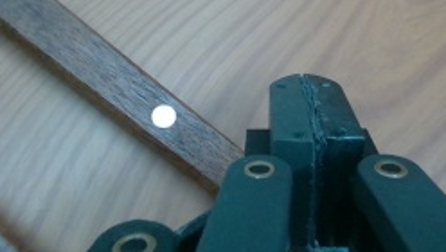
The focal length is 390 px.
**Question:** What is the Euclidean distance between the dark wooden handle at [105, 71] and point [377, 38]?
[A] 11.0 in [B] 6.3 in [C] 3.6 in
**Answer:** C

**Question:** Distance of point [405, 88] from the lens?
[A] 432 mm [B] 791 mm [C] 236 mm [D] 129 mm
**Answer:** D

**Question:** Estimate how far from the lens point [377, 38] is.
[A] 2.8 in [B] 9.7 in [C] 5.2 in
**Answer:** C

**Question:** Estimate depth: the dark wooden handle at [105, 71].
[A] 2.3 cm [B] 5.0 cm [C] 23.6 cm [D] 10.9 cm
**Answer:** D

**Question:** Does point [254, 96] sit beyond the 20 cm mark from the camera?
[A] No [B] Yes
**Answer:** A

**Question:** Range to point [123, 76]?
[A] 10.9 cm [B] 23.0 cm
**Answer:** A

